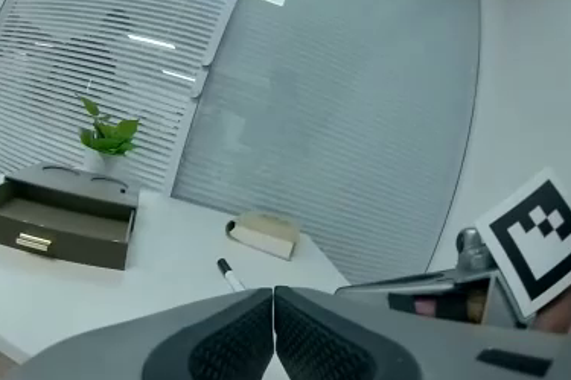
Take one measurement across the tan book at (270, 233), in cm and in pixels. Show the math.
Physical size: about 15.0 cm
Endpoints: (237, 220), (296, 244)
Size in pixels = sqrt((296 - 237)^2 + (244 - 220)^2) = 64 px
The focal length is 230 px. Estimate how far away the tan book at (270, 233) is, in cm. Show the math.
Depth = focal length * physical size / size in pixels = 230 * 15.0 / 64 = 53.9 cm
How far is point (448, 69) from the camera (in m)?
0.805
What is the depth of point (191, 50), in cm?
65.4
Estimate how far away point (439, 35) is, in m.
0.783
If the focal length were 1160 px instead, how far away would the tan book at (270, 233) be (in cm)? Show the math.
Depth = focal length * physical size / size in pixels = 1160 * 15.0 / 64 = 271.9 cm
